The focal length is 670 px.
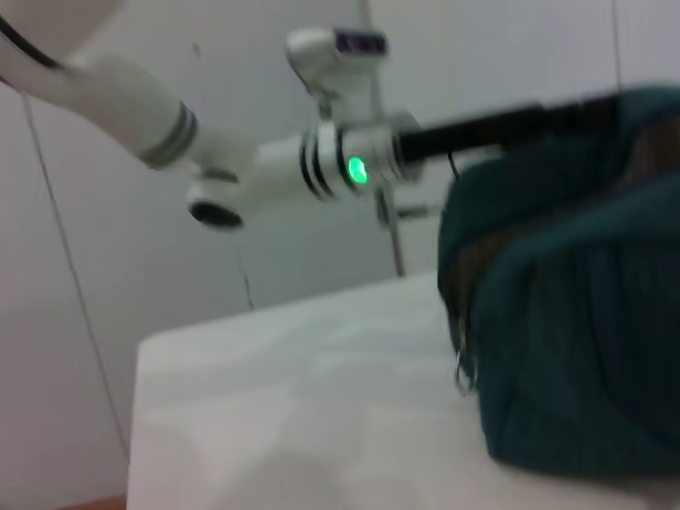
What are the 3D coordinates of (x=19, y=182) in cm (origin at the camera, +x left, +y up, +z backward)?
(69.5, 15.7, -147.4)

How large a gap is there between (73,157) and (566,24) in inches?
42.45

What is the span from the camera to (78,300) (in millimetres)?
1566

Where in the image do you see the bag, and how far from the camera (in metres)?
[585,320], 0.333 metres

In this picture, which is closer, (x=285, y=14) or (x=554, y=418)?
(x=554, y=418)

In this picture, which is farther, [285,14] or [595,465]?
[285,14]

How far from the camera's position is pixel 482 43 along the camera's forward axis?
0.96 m

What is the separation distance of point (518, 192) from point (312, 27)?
1.05 m

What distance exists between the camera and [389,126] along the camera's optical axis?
0.51 metres

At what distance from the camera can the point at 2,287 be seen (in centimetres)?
154.0

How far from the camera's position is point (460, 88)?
105.0 cm

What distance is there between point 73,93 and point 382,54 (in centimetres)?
24.2

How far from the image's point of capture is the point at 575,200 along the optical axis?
41.2 cm

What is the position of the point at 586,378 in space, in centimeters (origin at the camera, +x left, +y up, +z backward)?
(-12.8, -6.4, -34.8)

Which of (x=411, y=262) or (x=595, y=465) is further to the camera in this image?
(x=411, y=262)

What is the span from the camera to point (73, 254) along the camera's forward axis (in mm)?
1529

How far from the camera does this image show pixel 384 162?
0.50 metres

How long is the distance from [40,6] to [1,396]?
55.53 inches
